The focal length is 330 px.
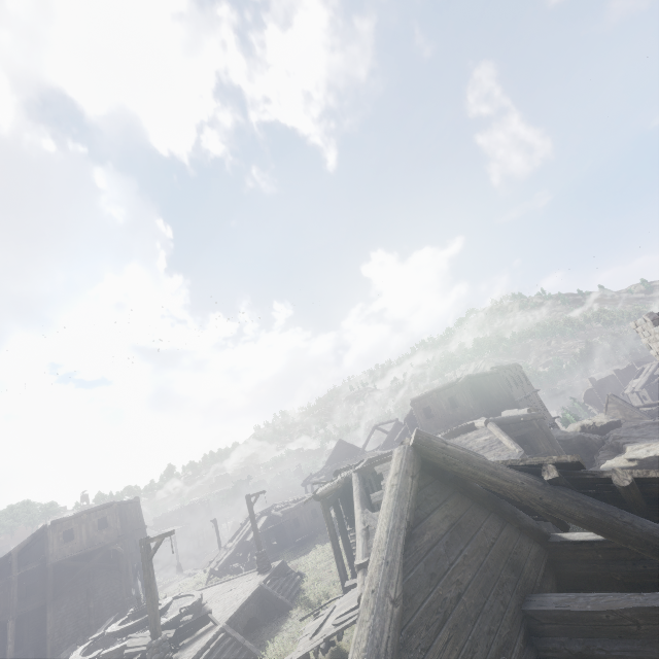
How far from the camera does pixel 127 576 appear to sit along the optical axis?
76.8 feet

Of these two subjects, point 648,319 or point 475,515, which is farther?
point 648,319

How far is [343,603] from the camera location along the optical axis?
1271cm

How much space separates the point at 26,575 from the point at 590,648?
1611 inches

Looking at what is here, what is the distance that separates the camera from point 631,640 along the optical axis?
469cm

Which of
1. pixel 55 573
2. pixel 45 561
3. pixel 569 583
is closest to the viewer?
pixel 569 583

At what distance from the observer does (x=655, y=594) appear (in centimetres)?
480

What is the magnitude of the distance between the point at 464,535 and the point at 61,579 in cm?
3715

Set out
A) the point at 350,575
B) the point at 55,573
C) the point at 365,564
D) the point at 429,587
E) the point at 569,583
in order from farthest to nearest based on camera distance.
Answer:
the point at 55,573
the point at 350,575
the point at 365,564
the point at 569,583
the point at 429,587

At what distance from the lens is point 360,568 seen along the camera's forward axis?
36.7ft

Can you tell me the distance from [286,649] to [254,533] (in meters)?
9.02

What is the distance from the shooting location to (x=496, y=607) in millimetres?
5125

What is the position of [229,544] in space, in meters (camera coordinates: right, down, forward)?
(-11.26, 24.09, 36.97)

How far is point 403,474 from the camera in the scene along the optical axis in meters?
4.84

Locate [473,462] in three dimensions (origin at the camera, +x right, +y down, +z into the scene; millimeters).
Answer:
(2202, 2044, 5051)

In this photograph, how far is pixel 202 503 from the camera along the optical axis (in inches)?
3103

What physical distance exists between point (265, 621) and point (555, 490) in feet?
66.3

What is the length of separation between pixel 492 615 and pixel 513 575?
1.27 meters

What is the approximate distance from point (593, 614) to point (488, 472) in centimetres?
264

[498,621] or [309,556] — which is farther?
[309,556]

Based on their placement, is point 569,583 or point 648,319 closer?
point 569,583

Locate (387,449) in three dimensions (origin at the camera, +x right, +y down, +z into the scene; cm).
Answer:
(700, 1444, 3966)

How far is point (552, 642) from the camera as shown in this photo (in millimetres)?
5250
